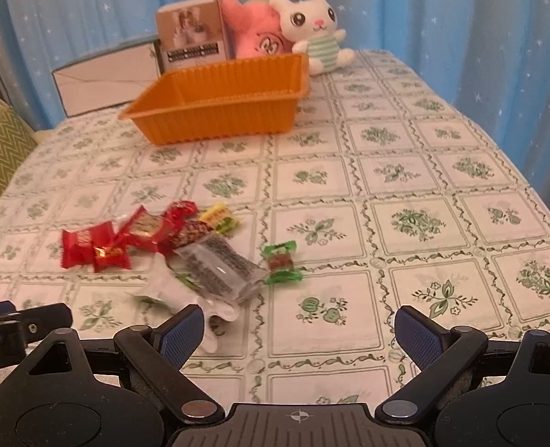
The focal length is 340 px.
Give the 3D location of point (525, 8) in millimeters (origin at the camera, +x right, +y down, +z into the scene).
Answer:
(618, -552, 563)

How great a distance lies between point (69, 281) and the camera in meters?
0.32

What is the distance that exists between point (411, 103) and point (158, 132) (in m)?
0.40

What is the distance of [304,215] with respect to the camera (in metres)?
0.35

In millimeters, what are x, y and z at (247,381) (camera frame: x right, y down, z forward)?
(-21, 112, 226)

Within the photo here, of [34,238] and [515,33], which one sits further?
[515,33]

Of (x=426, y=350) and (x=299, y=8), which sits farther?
(x=299, y=8)

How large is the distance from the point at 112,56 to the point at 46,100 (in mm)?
905

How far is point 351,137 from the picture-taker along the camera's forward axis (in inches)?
17.81

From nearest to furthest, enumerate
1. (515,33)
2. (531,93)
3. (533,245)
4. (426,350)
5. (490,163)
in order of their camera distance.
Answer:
(426,350) → (533,245) → (490,163) → (515,33) → (531,93)

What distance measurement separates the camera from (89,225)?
0.39 m

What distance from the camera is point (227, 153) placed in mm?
455

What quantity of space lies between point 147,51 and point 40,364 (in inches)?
27.35

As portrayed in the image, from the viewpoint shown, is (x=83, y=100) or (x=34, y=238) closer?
(x=34, y=238)

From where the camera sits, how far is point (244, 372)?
232 mm

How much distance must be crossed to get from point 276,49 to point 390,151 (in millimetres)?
370

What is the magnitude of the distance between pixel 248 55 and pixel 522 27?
0.70 metres

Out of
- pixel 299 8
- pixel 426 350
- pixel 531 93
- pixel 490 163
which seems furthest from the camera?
pixel 531 93

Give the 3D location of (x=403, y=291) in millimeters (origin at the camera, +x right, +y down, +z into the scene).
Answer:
(105, 56, 264)

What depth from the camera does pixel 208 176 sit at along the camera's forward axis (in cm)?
42.1

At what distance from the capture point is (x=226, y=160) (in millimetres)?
443

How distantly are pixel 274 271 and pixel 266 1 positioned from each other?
609 millimetres

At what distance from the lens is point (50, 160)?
1.750 ft
